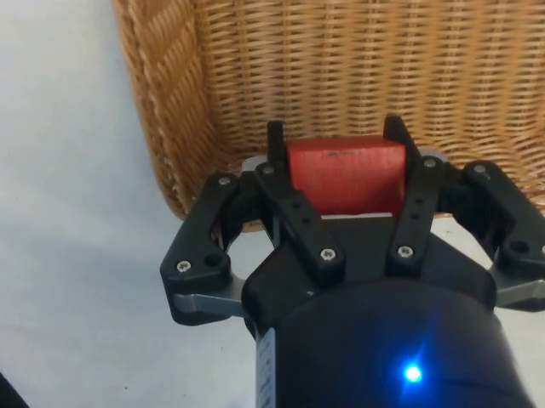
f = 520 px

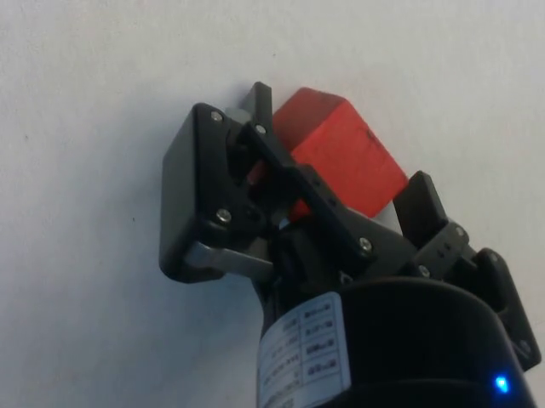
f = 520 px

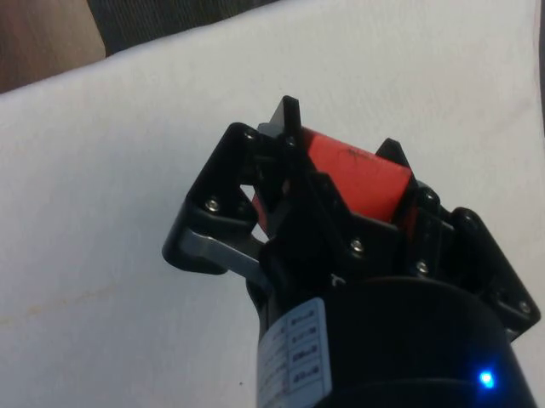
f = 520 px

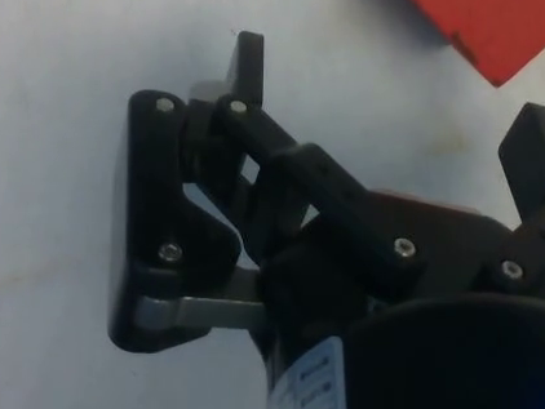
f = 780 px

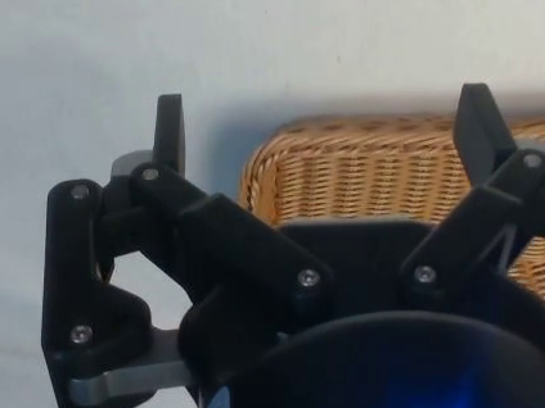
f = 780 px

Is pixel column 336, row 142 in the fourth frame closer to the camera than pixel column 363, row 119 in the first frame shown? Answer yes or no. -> yes
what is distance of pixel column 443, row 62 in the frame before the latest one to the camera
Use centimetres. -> 28.2 cm
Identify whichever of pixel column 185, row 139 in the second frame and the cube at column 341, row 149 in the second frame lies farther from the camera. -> the cube at column 341, row 149 in the second frame
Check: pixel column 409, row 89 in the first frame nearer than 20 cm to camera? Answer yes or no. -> no
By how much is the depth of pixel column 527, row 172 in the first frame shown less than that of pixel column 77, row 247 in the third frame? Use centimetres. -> 5.8 cm
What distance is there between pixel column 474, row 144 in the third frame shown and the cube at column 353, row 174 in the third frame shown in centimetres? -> 32.7 cm
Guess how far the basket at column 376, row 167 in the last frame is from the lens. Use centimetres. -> 55.3 cm
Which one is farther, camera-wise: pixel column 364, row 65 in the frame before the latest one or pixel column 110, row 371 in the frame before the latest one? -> pixel column 110, row 371 in the frame before the latest one
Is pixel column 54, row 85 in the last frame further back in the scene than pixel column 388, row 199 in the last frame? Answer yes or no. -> no
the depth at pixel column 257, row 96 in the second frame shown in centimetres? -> 21.5 cm
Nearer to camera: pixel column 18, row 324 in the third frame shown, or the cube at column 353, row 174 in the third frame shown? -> the cube at column 353, row 174 in the third frame shown
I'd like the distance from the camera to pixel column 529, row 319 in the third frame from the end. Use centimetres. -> 15.8 cm
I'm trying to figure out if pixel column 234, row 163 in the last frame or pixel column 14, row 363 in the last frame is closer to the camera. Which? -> pixel column 234, row 163 in the last frame
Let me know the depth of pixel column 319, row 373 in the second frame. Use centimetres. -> 11.1 cm
